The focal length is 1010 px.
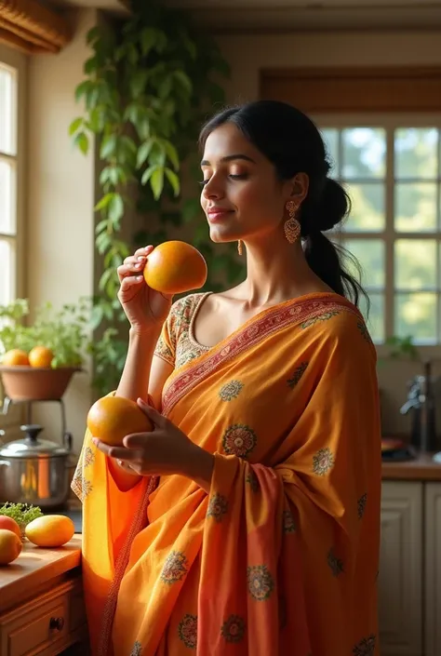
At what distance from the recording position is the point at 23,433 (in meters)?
3.44

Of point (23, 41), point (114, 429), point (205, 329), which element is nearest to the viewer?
point (114, 429)

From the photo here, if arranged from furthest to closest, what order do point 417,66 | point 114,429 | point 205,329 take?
point 417,66, point 205,329, point 114,429

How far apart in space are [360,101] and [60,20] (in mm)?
1301

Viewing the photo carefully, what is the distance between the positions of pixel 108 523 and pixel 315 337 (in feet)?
1.64

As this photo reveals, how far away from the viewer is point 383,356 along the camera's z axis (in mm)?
4113

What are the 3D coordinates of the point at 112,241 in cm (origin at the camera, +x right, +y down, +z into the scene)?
(-36, -29, 338)

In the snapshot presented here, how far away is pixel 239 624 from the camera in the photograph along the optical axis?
1.65 meters

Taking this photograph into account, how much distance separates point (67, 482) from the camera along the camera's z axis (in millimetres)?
2777

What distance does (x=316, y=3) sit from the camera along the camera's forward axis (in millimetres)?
3629

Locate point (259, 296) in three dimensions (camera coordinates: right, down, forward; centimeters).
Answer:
(7, -6, 191)

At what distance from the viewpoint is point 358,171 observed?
4152 millimetres

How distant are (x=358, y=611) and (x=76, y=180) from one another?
2.10 m

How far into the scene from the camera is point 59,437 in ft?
11.5

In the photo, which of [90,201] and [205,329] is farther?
[90,201]

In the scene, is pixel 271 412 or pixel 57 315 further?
pixel 57 315

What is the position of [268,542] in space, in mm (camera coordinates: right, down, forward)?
(78, 347, 1636)

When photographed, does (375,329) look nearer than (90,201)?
No

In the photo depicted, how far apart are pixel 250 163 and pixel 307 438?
492 mm

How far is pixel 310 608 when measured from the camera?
1.68m

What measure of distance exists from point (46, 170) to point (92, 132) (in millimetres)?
214

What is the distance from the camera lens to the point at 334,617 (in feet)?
5.50

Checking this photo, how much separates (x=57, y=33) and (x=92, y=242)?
2.28 ft
